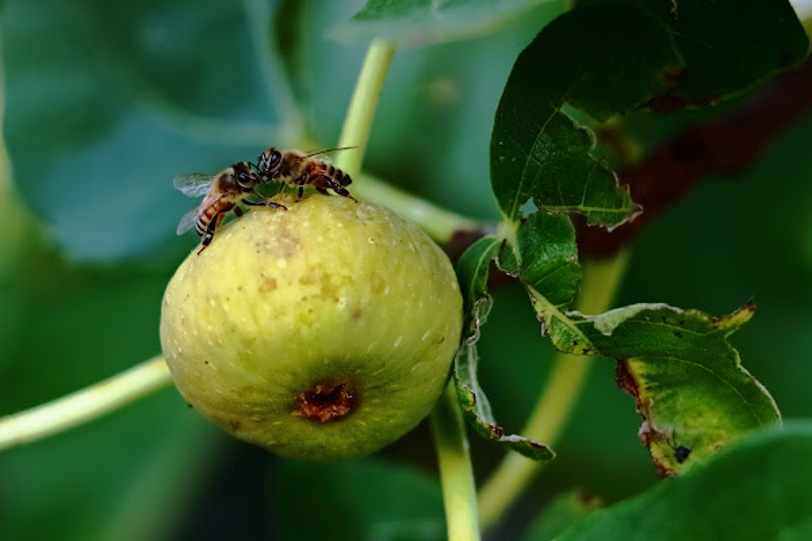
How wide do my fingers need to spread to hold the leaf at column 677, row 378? 0.027 m
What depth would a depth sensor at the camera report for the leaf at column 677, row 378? 0.249 m
